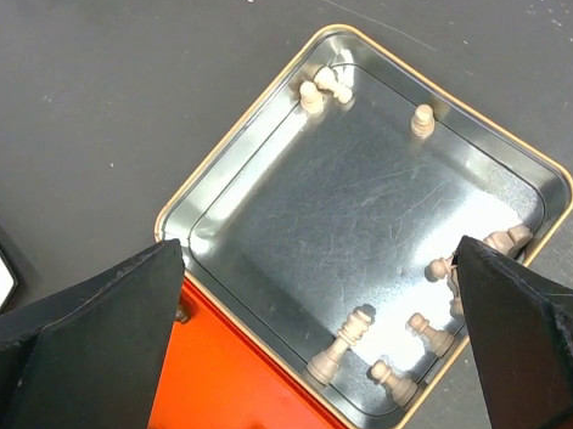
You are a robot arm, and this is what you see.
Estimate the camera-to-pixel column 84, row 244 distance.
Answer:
around 35.9 centimeters
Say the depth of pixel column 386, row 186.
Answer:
around 31.9 centimeters
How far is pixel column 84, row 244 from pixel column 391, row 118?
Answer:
around 24.1 centimeters
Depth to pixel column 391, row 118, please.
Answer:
around 32.7 centimeters
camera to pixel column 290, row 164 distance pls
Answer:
around 33.5 centimeters
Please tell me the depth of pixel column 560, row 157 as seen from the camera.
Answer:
around 30.4 centimeters
